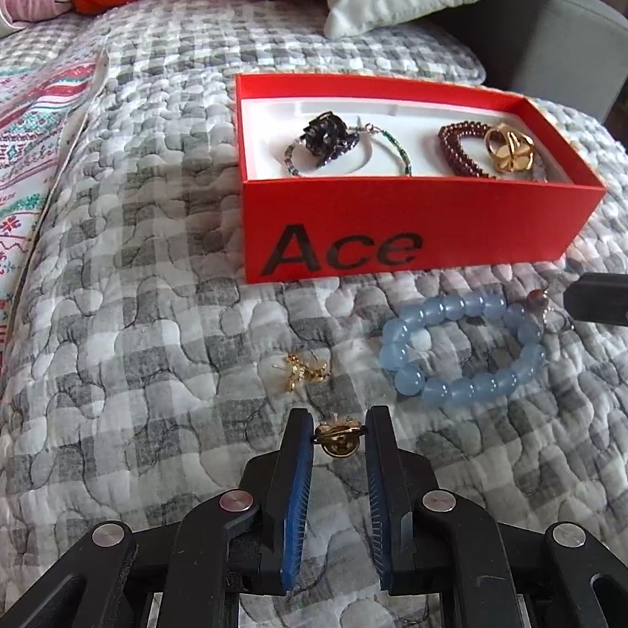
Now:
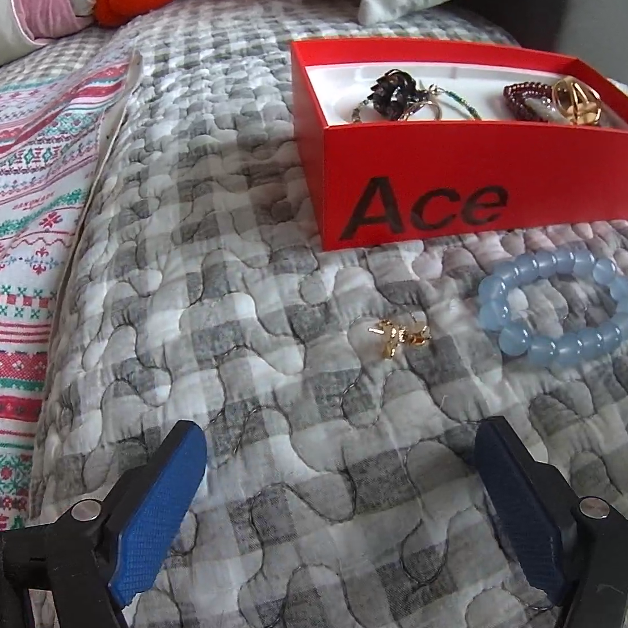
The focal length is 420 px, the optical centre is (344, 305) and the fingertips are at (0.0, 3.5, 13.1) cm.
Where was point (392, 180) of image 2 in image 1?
[308, 227]
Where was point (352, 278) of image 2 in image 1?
[268, 313]
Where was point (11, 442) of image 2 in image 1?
out of view
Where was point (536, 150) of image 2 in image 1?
[451, 202]
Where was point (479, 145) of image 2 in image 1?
[393, 198]
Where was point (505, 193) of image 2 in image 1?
[420, 239]
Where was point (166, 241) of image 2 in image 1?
[108, 264]
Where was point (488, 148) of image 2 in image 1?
[402, 201]
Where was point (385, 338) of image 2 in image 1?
[288, 373]
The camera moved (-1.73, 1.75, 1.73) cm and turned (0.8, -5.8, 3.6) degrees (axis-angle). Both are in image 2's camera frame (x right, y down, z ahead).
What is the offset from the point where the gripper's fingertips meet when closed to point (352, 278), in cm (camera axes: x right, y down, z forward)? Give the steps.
Same point in image 1: (268, 313)
Lens distortion: small
Corrected for the turn = (268, 313) rotated by (-0.8, 5.8, -3.6) degrees = (312, 322)
Parallax in y = 322 - 278 = 44 px
Pixels from centre = 322 - 305 = 17 px
Depth = (focal length · move down - pixels from centre · move ahead) / parallax = (420 · 1.75 - 17 · 1.73) / 44 = (735 - 29.41) / 44 = 705.59 / 44 = 16.0 cm
Right of the camera = (x - centre x) · depth / focal length = (352 - 344) · 16.0 / 420 = 0.3 cm
Down from the camera = (y - centre y) · depth / focal length = (278 - 305) · 16.0 / 420 = -1.0 cm
From the fingertips = (right, down, depth) - fingertips = (0.3, -1.0, 16.0) - (0.0, 3.5, 13.1) = (0.3, -4.5, 2.9) cm
Would closing now pinch that exact spot? no
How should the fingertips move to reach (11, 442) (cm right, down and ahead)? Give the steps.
Same point in image 1: out of view, so can't triangulate
Depth ≈ 15.8 cm
Right of the camera ≈ -17.3 cm
Down from the camera ≈ 7.1 cm
From the fingertips = (right, down, depth) - fingertips = (-17.3, 7.1, 15.8) - (0.0, 3.5, 13.1) = (-17.3, 3.6, 2.7) cm
Would closing now pinch that exact spot? no
